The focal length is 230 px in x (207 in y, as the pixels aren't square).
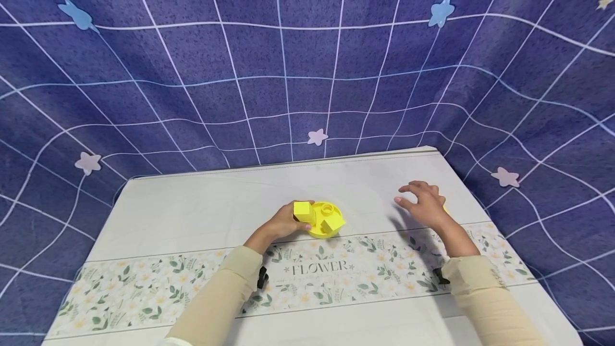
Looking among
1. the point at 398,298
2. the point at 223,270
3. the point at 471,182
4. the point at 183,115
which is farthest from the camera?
the point at 471,182

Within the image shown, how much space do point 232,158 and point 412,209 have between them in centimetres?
51.3

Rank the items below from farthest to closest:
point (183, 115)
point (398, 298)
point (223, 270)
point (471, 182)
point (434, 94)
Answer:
point (471, 182) → point (434, 94) → point (183, 115) → point (398, 298) → point (223, 270)

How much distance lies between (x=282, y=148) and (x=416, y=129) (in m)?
0.414

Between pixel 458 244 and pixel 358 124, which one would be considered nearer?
pixel 458 244

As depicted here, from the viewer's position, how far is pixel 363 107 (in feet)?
1.905

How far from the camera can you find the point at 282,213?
0.512 meters

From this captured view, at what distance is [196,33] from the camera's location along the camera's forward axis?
405mm

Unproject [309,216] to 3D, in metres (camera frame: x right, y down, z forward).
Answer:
(-0.010, 0.112, 0.524)

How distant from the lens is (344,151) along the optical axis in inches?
28.99

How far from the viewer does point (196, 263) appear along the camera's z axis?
53.2 centimetres

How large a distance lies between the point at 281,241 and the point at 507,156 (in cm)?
58.1

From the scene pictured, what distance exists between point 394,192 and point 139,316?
2.187 ft

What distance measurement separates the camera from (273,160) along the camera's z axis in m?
0.718

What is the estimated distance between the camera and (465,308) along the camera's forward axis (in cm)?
36.6

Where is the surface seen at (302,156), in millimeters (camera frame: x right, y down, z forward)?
(-35, -58, 725)

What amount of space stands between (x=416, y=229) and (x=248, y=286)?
41.5 centimetres

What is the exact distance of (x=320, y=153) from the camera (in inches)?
28.43

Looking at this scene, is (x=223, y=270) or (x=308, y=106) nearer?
(x=223, y=270)

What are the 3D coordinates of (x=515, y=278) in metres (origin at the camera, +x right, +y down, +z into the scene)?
(0.430, 0.250, 0.487)

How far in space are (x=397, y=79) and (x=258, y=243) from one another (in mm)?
499

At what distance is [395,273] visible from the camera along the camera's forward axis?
0.503 m

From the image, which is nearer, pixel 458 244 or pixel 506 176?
pixel 458 244
